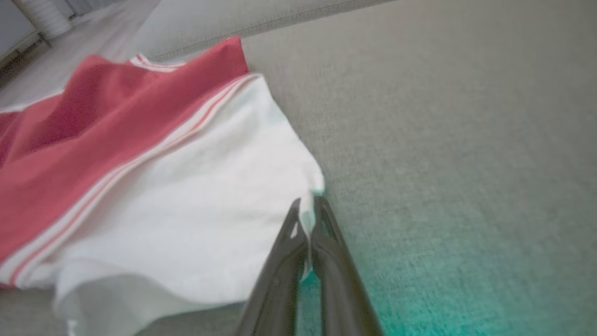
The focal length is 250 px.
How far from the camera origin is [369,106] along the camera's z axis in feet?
0.464

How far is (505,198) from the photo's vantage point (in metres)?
0.093

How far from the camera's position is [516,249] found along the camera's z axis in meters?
0.081

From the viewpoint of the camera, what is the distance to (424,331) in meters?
0.073

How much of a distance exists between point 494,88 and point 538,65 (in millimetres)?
38

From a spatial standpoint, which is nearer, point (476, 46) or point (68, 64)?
point (476, 46)

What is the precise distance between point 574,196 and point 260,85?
155 mm

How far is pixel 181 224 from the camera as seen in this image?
4.25 inches

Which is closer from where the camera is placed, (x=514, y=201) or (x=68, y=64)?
(x=514, y=201)

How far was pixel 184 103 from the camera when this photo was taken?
0.514 ft

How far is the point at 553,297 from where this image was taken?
0.231 ft

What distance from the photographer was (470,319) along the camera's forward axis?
0.235 feet

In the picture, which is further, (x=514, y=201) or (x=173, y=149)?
(x=173, y=149)

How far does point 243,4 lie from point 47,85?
1860 millimetres

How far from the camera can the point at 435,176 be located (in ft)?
0.343

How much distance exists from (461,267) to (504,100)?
0.096m

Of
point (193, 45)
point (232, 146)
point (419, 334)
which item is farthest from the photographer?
point (193, 45)

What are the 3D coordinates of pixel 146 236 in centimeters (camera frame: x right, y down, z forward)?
(-6.5, 2.9, 10.7)

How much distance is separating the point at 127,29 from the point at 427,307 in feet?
8.295

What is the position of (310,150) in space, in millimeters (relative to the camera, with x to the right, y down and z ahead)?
(6, -9, 128)

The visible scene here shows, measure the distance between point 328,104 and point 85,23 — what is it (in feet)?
11.566

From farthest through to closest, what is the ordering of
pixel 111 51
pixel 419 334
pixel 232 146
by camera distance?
pixel 111 51 > pixel 232 146 > pixel 419 334

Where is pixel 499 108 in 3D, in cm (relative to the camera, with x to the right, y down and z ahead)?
(10.1, -3.0, 12.3)
